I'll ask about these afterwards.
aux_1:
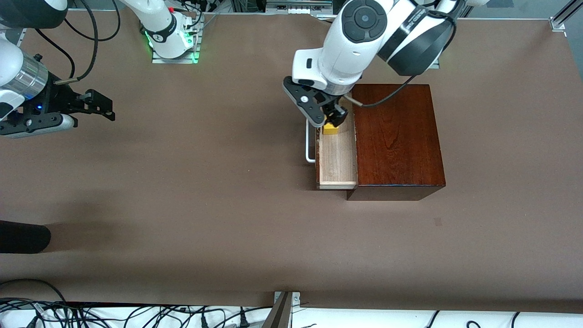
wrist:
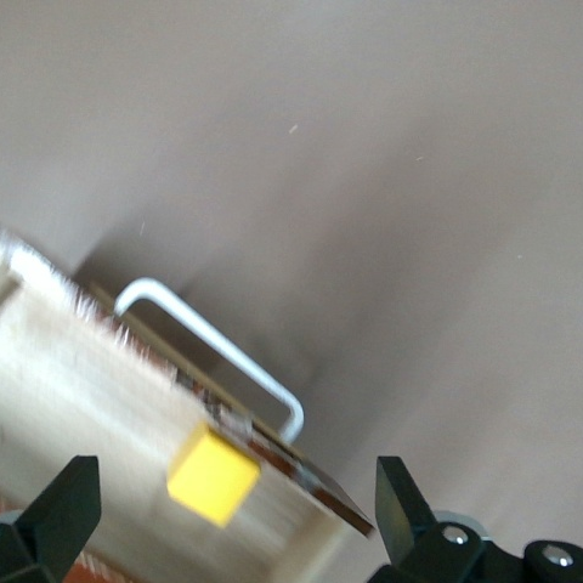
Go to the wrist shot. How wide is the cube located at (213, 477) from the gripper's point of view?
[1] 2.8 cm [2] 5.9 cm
2
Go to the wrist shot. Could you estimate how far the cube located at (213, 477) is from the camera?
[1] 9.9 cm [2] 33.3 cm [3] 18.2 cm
2
